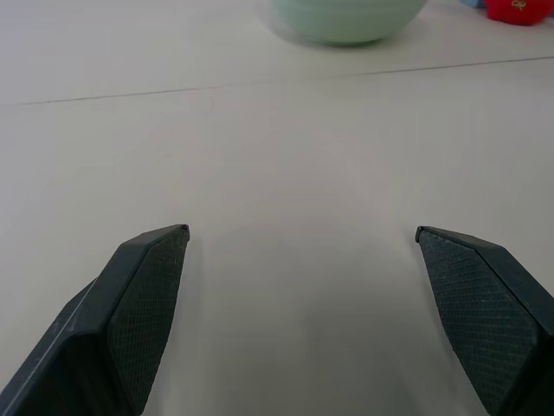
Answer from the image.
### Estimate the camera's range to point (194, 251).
Depth: 10.8 centimetres.

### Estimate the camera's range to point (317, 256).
Depth: 10.8 centimetres.

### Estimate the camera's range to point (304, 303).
Depth: 9.6 centimetres.

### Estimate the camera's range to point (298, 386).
Depth: 8.1 centimetres.

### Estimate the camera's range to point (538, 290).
Depth: 6.2 centimetres.

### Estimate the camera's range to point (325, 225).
Depth: 11.6 centimetres.

